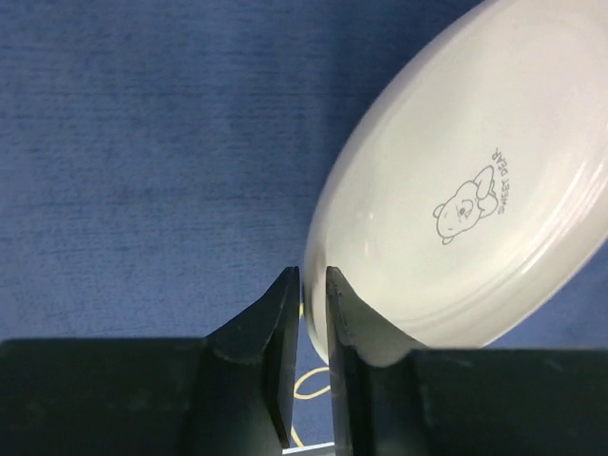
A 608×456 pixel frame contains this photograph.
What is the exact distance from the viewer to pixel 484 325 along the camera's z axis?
0.223 metres

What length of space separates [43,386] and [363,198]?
5.76 inches

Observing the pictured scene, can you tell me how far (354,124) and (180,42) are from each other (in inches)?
3.13

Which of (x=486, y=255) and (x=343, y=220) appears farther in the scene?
(x=486, y=255)

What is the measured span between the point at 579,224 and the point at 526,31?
0.383 ft

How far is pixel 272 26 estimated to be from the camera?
14.3 cm

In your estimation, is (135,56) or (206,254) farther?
(206,254)

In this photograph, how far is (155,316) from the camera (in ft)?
0.672

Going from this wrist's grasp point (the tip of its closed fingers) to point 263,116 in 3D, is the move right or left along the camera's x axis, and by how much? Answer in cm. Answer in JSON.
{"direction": "left", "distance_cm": 2.1}

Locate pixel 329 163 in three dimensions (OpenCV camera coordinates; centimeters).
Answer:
(1.0, -3.1, 17.7)

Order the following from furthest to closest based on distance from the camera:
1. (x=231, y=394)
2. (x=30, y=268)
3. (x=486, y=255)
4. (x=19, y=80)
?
(x=486, y=255) > (x=30, y=268) > (x=19, y=80) > (x=231, y=394)

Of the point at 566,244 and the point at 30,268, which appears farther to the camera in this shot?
the point at 566,244

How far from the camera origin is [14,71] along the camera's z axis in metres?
0.136

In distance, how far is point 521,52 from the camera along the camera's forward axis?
155 mm

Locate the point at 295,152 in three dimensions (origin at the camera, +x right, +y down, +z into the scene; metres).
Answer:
(-0.006, -0.035, 0.171)

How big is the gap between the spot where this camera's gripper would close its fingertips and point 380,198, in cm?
5.1

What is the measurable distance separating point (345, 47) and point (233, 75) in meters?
0.047

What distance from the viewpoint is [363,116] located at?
16.8 cm

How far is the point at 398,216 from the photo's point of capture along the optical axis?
0.179m

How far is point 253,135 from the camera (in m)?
0.164

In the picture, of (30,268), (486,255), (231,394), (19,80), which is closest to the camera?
(231,394)

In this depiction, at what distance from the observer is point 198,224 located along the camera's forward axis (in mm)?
181

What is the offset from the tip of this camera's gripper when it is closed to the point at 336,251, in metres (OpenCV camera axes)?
(0.012, -0.009, 0.019)

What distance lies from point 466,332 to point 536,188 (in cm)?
9.2

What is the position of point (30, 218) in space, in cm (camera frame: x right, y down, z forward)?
(-12.5, -0.4, 16.5)

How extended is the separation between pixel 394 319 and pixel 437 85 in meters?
0.125

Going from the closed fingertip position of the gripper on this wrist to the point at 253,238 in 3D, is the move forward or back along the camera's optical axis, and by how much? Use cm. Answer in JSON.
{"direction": "forward", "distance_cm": 4.1}
